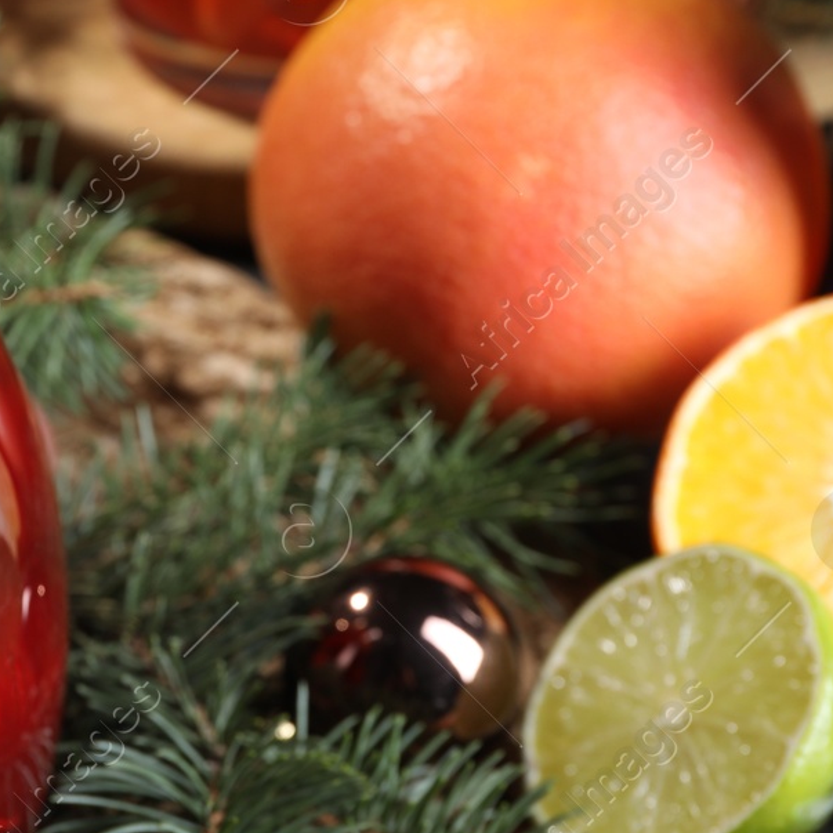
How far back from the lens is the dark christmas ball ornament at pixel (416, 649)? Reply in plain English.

In this image, the depth of the dark christmas ball ornament at pixel (416, 649) is roughly 19.6 inches.

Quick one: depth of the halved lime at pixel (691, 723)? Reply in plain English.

Looking through the camera, the halved lime at pixel (691, 723) is about 19.5 inches away.

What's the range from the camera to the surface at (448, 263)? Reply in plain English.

The camera sees the surface at (448, 263) at a depth of 22.0 inches.

